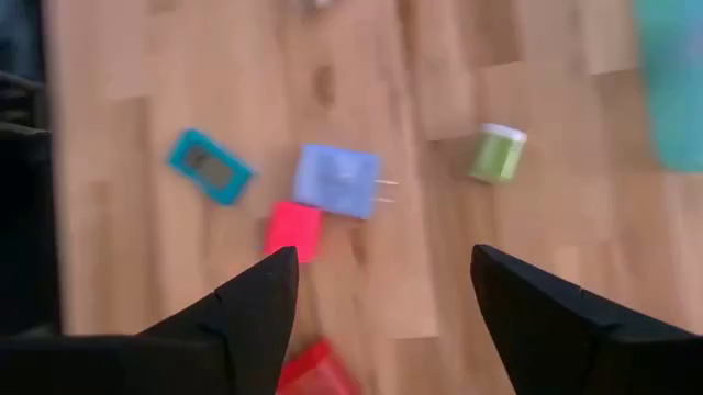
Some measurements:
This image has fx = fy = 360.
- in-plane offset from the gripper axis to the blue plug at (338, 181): left by 2.5 cm, down by 2.2 cm
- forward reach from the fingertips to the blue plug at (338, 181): 14.2 cm
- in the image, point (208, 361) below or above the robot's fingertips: below
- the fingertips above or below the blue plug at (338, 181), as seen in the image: below
